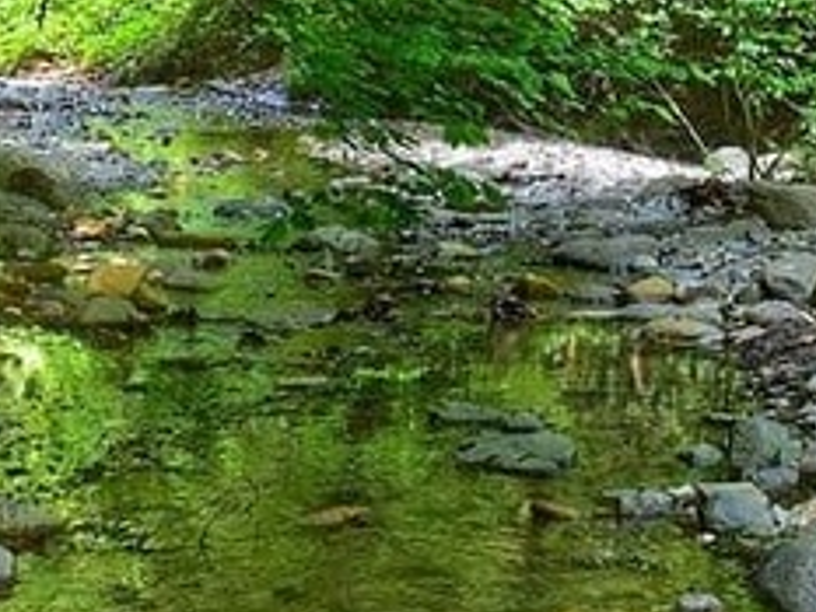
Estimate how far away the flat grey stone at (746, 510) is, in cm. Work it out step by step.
Opposite edges: (700, 511), (781, 511)
Real span ≈ 29.0 cm
Span in pixels = 781 - 700 = 81 px
Focal length ≈ 1970 px
Distance = focal length * real span / span in pixels = 1970 * 29.0 / 81 = 705.3 cm
